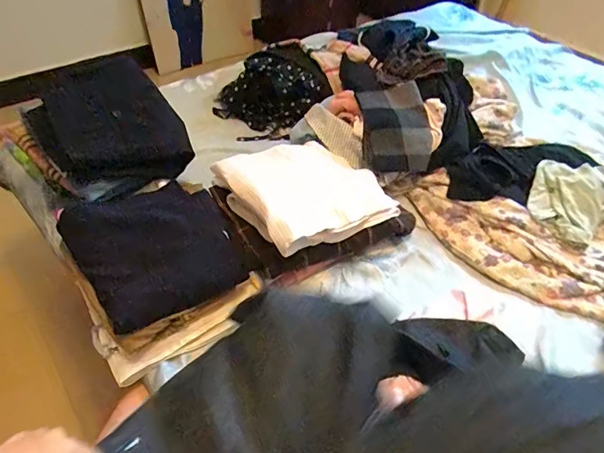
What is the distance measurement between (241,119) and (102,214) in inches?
18.98

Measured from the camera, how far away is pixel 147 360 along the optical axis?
2.183 feet

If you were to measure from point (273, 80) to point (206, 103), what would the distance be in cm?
27.3

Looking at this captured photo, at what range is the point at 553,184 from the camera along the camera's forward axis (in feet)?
3.045

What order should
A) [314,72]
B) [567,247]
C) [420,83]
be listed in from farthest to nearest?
[314,72] → [420,83] → [567,247]

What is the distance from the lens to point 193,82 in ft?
4.035

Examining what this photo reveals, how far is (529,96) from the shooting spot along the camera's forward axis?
50.75 inches

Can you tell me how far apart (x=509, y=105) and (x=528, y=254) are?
0.432m

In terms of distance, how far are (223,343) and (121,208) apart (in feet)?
1.159

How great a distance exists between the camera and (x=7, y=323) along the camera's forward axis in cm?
91.9

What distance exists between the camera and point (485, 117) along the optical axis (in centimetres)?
105.6

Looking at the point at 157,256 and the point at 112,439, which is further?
the point at 157,256

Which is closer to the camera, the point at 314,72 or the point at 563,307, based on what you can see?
the point at 563,307

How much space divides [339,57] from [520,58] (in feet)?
2.332

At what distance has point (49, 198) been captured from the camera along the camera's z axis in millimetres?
865

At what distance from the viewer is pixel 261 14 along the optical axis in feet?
7.655

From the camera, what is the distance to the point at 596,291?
80.5 cm

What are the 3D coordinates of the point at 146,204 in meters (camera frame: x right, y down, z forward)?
(-0.292, -0.041, 0.799)

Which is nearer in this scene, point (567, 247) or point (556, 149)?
point (567, 247)

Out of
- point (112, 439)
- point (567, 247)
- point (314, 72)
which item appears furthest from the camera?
point (314, 72)

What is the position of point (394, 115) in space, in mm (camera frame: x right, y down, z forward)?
(204, -247, 948)

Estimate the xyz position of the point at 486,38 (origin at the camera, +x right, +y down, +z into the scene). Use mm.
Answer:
(659, -672, 1523)

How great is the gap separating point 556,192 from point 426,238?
11.91 inches
